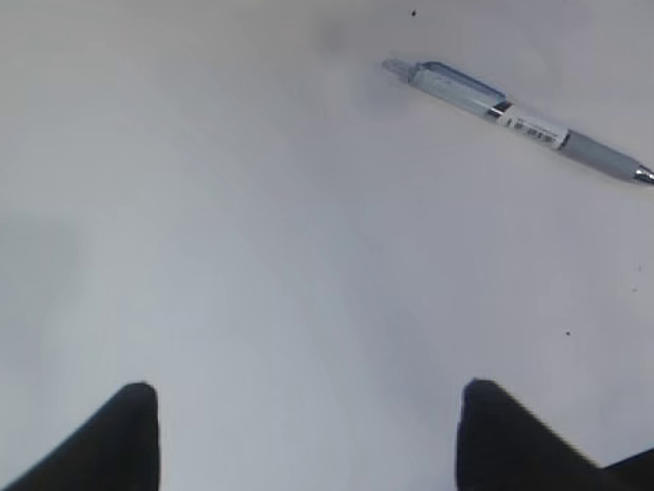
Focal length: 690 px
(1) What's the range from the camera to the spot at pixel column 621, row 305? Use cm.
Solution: approximately 35.8 centimeters
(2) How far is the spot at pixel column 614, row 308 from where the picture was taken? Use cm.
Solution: approximately 35.8 centimeters
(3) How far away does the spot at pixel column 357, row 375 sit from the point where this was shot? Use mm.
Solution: approximately 350 millimeters
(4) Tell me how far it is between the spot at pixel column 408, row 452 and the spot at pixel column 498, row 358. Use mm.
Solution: approximately 66 millimeters
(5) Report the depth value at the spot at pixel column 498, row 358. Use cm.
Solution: approximately 35.4 centimeters
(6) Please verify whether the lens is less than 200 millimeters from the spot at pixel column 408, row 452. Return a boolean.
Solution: false
